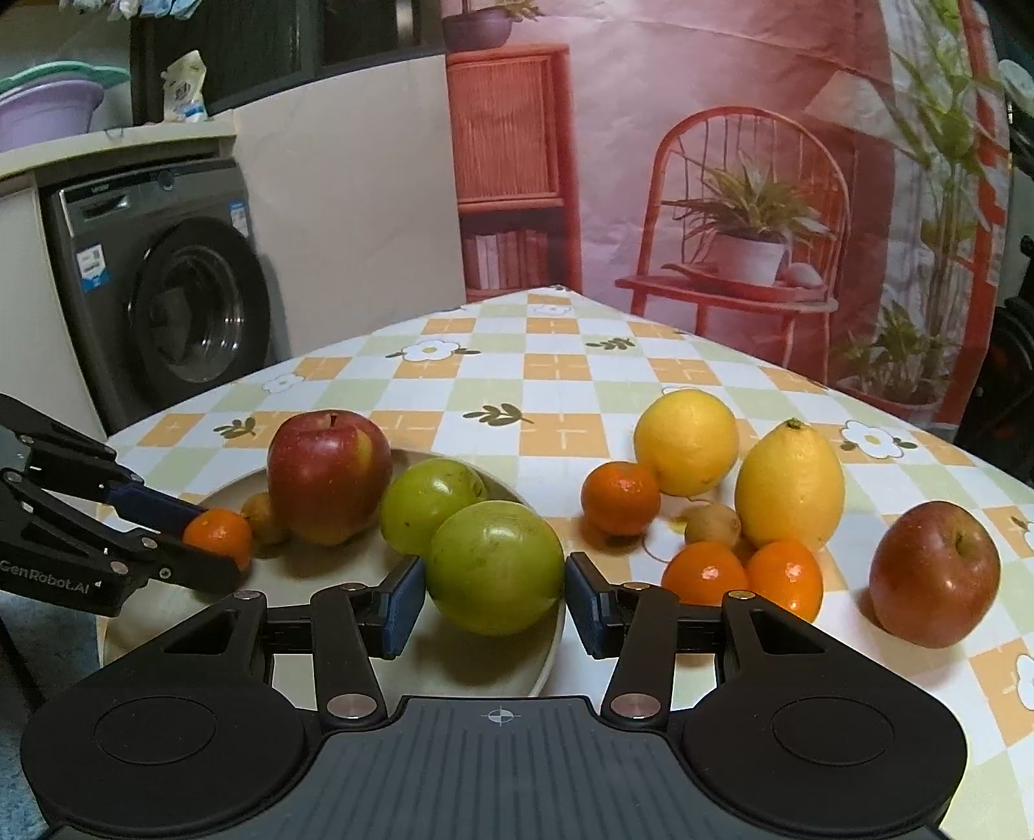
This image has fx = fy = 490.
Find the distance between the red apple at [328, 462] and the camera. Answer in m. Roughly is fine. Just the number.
0.19
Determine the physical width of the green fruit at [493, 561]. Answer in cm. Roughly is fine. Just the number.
4
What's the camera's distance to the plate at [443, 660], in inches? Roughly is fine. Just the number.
7
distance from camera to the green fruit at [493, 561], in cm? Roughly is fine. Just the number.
13
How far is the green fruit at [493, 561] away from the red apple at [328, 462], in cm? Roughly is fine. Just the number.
10
